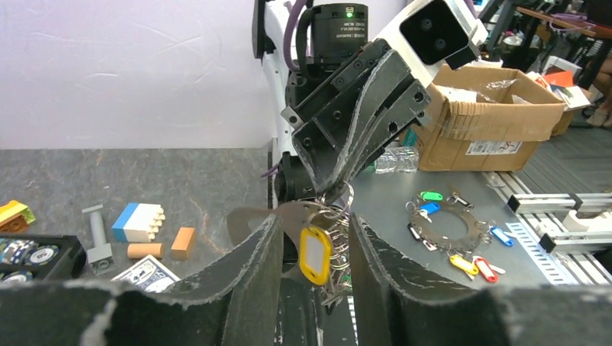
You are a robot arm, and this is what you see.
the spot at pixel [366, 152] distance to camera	0.215 metres.
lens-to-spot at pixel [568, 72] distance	3.022 metres.
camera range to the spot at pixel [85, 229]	0.594 metres.
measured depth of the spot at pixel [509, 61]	3.609 metres.
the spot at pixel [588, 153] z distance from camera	2.573 metres.
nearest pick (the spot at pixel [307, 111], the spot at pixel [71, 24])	The spot at pixel [307, 111].
